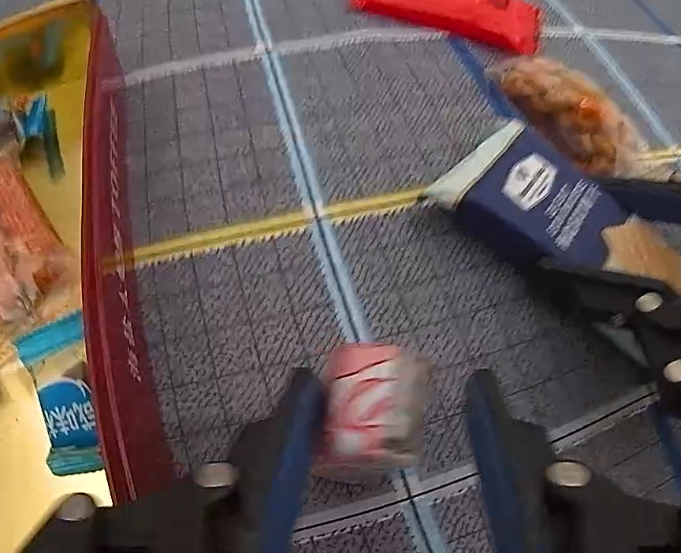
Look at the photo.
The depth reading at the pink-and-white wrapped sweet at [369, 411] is 111 mm.
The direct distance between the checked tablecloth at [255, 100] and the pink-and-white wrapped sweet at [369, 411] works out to 163 mm.
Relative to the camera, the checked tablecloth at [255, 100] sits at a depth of 217 mm.
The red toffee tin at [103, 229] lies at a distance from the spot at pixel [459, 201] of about 124 mm.
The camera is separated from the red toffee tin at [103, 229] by 141 mm.
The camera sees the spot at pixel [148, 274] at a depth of 177 mm.
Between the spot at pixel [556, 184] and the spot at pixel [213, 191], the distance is 139 mm.
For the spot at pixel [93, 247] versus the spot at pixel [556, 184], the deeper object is the spot at pixel [556, 184].
